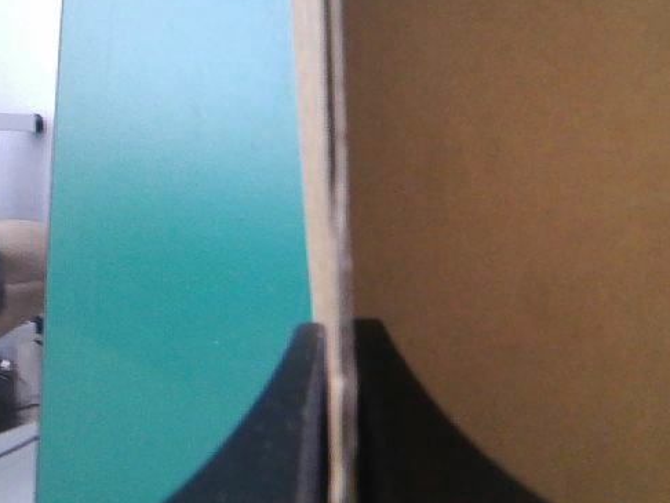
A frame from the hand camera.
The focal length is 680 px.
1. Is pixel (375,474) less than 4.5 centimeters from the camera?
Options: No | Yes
No
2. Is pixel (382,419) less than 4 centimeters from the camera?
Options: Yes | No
No
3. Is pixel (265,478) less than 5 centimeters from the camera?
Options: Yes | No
No
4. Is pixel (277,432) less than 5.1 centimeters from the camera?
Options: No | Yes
No
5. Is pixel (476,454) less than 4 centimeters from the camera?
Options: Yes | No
No
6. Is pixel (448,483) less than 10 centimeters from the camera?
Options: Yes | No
Yes
